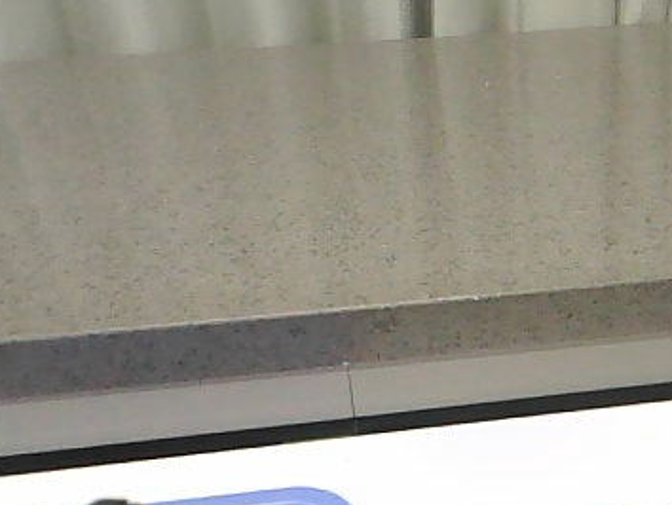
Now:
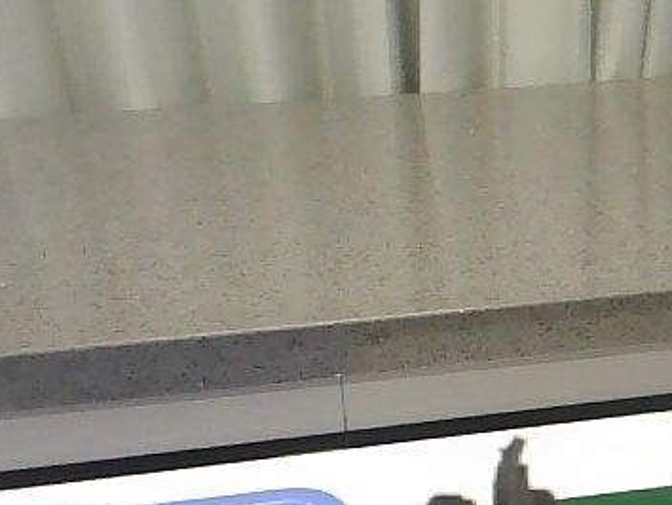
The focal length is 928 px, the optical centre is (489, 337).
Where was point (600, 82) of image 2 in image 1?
[625, 26]
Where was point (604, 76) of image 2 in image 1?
[629, 20]
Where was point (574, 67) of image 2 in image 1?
[596, 7]
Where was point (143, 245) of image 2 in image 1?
[140, 214]
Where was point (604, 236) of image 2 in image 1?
[628, 209]
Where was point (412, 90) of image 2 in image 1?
[425, 33]
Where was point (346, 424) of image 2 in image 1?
[355, 410]
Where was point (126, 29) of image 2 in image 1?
out of view
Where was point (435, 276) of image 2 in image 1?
[448, 254]
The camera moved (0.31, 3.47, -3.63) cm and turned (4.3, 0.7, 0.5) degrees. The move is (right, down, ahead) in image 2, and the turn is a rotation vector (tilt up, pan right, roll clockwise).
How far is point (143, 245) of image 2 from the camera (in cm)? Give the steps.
Same point in image 1: (140, 214)
Lens distortion: small
With the camera's turn undone = (140, 214) rotated by (-4.3, -0.7, -0.5) degrees = (129, 287)
Disparity in y = 287 - 245 = 42 px
Pixels from centre = 287 - 337 = -50 px
Depth = (focal length × move down - pixels from centre × move ahead) / disparity = (928 × 3.47 - (-50) × (-3.63)) / 42 = (3220.16 - 181.5) / 42 = 3038.66 / 42 = 72.3 cm
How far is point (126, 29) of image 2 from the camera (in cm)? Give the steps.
Same point in image 1: out of view, so can't triangulate
Estimated depth ≈ 108.3 cm
